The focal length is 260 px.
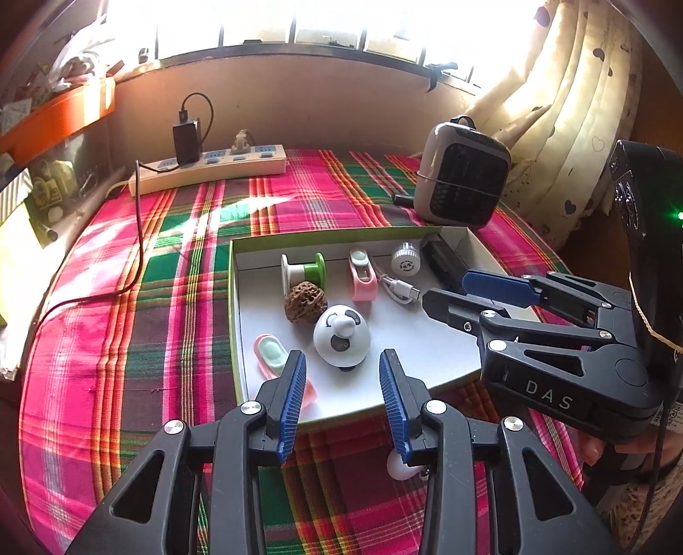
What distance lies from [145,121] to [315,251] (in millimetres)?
487

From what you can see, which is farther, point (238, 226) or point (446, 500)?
point (238, 226)

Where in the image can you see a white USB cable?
[399, 288]

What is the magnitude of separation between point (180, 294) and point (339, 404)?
15.6cm

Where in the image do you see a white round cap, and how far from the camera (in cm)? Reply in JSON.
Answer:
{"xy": [406, 261], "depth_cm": 22.7}

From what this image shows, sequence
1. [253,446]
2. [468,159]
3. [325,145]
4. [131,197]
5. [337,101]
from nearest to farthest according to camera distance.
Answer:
[253,446] → [468,159] → [131,197] → [337,101] → [325,145]

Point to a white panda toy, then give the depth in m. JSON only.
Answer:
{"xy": [342, 340], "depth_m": 0.165}

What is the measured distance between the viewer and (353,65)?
376 millimetres

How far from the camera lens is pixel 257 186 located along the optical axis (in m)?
0.33

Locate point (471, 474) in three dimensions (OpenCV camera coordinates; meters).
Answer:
(0.032, 0.046, 0.047)

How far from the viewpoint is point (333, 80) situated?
39.5 cm

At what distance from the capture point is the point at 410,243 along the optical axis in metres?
0.25

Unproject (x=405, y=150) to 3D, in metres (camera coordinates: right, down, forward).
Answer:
(0.147, -0.320, 0.532)

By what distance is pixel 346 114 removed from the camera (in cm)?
45.3

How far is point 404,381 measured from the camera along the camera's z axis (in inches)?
3.66

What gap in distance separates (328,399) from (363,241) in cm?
14.0

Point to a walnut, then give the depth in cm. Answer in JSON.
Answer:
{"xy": [305, 302], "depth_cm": 17.4}

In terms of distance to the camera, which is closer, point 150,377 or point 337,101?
point 150,377

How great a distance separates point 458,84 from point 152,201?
25.78 inches

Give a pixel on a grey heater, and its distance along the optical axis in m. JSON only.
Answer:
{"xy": [463, 188], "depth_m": 0.274}

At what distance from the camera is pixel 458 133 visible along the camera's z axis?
0.767 feet

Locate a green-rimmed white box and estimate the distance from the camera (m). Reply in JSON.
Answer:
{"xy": [233, 325], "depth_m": 0.148}

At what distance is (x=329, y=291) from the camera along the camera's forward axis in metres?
0.22
